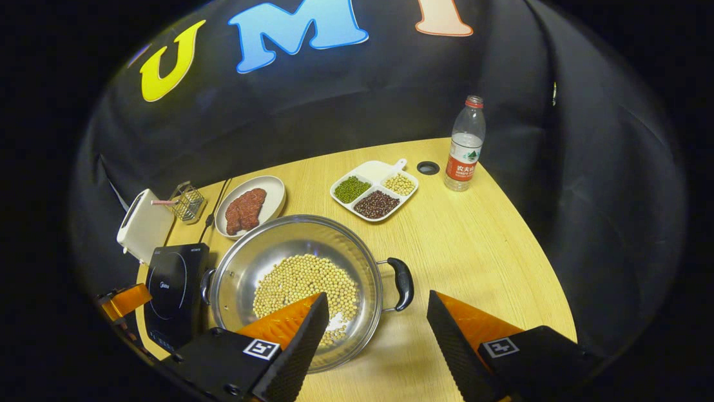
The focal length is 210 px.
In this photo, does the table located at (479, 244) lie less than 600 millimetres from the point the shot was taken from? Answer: yes
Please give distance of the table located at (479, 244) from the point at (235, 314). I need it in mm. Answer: 440 millimetres
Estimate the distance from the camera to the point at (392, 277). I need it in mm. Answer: 297 millimetres
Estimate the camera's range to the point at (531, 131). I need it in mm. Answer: 460 millimetres
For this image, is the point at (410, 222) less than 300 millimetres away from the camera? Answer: no
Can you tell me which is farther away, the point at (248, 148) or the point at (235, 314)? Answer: the point at (248, 148)
